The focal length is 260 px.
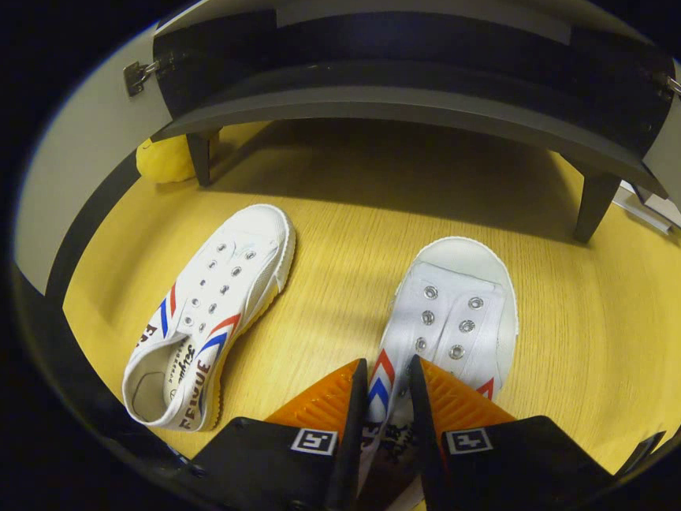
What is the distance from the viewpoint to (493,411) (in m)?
0.073

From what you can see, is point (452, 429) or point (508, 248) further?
point (508, 248)

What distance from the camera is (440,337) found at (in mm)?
129

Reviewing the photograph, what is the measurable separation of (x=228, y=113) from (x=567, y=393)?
376 mm

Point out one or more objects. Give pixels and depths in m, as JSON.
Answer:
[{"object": "open shoe cabinet", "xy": [396, 104], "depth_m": 0.128}]

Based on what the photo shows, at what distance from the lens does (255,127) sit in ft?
1.272

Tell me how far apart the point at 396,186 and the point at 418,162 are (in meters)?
0.058

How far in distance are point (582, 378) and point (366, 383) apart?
179 millimetres

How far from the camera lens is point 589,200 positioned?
0.145 metres

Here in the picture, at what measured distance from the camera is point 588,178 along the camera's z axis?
129mm

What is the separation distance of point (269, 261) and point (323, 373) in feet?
0.315

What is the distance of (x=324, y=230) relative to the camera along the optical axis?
0.224m

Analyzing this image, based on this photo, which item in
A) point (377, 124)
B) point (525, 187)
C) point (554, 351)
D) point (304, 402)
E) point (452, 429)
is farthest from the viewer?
point (377, 124)

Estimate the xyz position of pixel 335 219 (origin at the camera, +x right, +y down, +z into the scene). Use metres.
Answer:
(-0.005, -0.037, 0.229)

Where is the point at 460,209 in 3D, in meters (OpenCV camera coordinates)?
(0.114, -0.052, 0.218)

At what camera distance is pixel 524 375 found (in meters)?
0.125

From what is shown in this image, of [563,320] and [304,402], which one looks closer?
[304,402]

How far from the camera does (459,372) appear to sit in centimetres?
11.5
